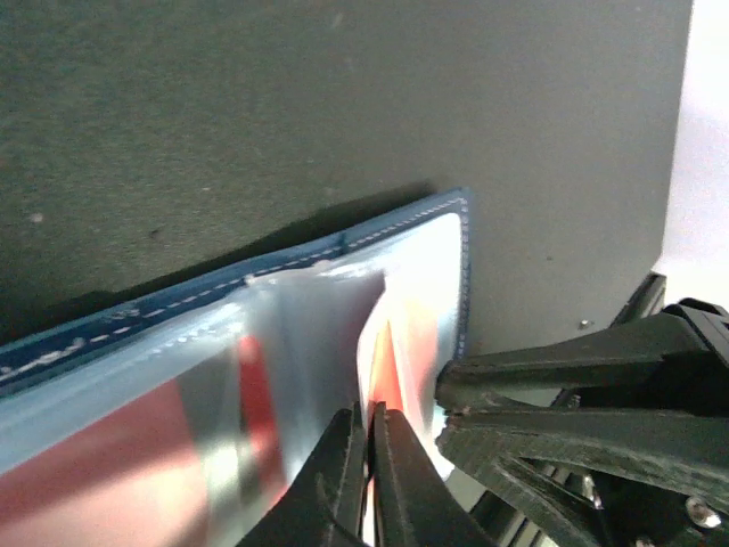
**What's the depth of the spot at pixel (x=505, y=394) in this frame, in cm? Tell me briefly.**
The z-distance from the camera to the spot at pixel (x=505, y=394) is 14.3 cm.

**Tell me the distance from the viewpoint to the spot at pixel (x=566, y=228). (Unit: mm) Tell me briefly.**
The distance between the lens and the spot at pixel (x=566, y=228) is 237 mm.

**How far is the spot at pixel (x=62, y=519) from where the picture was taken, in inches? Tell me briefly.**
The spot at pixel (x=62, y=519) has a depth from the camera of 2.4 in.

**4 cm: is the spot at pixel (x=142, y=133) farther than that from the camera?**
Yes.

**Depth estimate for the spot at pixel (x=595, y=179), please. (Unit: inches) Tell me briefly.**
The spot at pixel (x=595, y=179) lies at roughly 10.4 in from the camera.

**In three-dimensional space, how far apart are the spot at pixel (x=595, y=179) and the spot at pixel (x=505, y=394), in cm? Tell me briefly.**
Between the spot at pixel (x=595, y=179) and the spot at pixel (x=505, y=394), the distance is 18.1 cm.

